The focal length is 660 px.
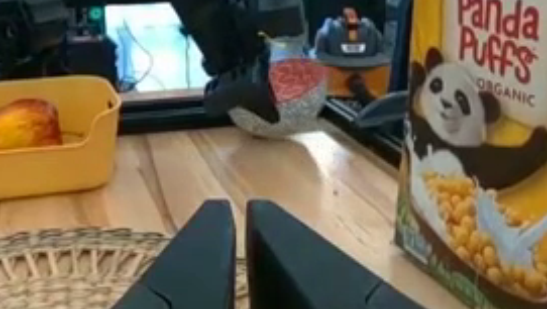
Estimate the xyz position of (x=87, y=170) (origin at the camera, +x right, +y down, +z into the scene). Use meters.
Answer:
(-0.172, 0.015, 0.592)

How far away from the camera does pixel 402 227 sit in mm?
513

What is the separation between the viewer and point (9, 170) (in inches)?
22.03

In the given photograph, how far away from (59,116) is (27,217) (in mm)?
156

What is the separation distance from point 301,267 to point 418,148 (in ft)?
1.34

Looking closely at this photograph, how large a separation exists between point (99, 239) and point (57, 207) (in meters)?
0.09

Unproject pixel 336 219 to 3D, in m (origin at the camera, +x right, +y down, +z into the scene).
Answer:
(0.050, 0.054, 0.575)

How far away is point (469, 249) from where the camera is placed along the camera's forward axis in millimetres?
448

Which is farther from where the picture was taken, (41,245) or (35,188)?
(35,188)

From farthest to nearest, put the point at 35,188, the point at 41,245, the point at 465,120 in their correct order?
the point at 35,188 > the point at 41,245 > the point at 465,120

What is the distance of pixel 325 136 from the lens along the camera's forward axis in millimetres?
770

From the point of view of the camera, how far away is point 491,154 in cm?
41.6

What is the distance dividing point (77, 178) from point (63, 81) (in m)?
0.13

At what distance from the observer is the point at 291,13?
2.112 feet

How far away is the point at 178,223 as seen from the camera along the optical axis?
0.55 m

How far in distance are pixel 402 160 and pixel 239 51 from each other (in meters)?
0.22

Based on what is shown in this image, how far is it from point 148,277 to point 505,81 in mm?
354

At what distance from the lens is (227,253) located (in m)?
0.08

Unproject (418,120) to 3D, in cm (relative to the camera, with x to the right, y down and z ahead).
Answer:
(9.8, -2.5, 47.1)

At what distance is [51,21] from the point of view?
0.69 meters

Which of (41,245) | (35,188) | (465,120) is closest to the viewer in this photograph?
(465,120)

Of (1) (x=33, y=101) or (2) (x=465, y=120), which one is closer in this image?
(2) (x=465, y=120)
